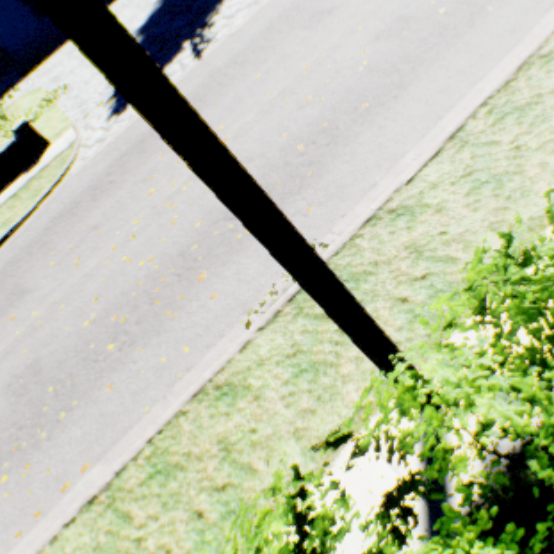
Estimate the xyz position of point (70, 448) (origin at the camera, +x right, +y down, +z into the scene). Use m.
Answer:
(-2.44, 2.04, 7.31)

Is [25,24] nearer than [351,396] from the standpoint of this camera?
No

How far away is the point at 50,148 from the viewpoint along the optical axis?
53.0 feet

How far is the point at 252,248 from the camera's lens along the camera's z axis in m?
7.67

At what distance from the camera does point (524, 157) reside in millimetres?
5559

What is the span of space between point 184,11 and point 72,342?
1322 cm

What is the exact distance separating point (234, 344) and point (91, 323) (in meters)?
3.31

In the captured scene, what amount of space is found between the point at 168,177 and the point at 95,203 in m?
2.07

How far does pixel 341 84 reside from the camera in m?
9.07

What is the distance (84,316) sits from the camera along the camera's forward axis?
9.18 m

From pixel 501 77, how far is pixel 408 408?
5.10 metres

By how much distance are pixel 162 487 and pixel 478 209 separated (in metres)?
4.13

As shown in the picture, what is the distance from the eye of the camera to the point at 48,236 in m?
12.2

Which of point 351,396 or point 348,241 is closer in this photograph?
point 351,396

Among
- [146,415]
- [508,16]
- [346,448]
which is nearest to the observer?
[346,448]

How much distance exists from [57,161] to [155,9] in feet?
29.2

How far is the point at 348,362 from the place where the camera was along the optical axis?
5339 mm

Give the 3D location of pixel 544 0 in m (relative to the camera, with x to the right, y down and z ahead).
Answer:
(3.64, -3.77, 7.24)

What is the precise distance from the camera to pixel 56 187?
45.8 feet

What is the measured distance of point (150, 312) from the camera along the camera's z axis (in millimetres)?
8145

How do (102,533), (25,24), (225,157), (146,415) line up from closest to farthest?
(225,157)
(102,533)
(146,415)
(25,24)

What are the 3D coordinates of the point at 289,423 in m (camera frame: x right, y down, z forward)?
(0.14, 1.34, 5.33)
